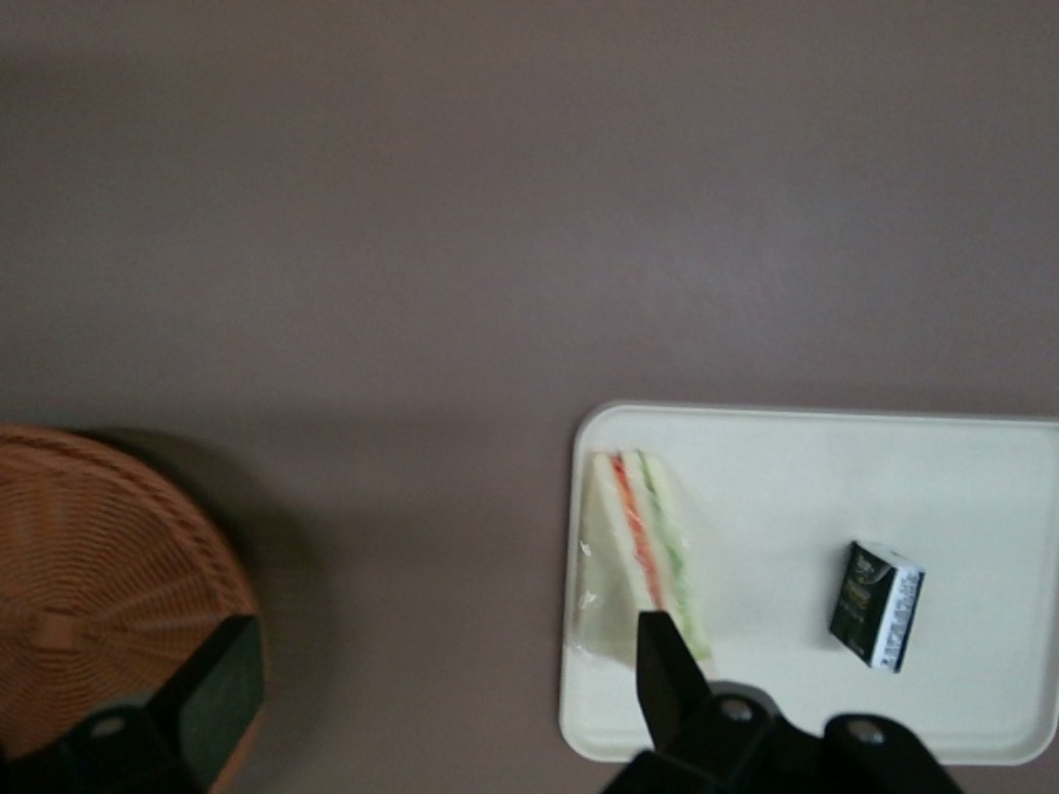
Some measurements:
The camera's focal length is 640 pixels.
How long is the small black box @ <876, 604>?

75 mm.

